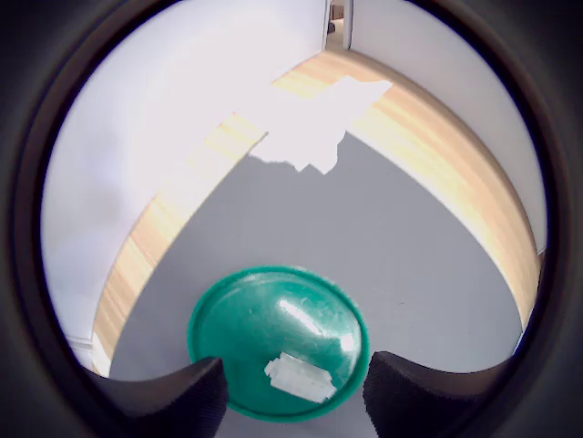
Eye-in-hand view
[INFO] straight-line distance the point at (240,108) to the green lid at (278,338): 14.0 cm
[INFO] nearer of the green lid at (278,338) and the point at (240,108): the green lid at (278,338)
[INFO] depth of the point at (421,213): 12.7 cm
